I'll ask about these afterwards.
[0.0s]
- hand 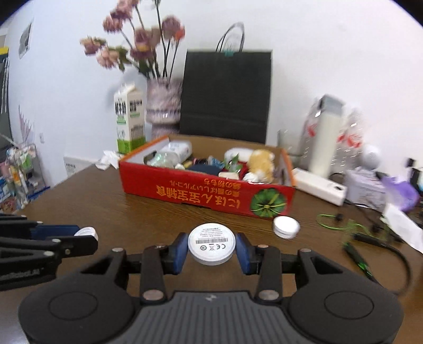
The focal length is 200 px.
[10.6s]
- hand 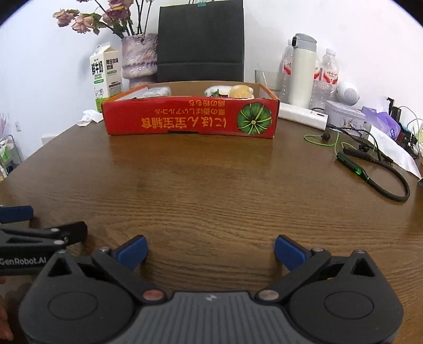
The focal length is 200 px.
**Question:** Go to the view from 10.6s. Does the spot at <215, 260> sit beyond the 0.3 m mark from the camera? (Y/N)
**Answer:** N

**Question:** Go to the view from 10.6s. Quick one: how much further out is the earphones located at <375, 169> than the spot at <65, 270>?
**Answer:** 0.20 m

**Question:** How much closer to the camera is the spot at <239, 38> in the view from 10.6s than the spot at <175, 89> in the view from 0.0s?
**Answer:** 0.13 m

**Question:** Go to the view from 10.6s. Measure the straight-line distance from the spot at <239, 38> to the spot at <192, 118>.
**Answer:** 0.30 m

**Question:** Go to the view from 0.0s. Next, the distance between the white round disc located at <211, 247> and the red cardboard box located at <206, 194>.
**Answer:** 0.20 m

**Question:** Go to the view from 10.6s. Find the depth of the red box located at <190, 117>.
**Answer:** 0.31 m

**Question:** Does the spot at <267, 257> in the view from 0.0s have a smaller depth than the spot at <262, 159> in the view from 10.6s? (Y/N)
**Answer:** Y

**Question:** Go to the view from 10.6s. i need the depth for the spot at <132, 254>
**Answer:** 0.11 m

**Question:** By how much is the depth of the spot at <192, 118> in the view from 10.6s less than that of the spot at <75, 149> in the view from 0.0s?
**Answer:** 0.65 m

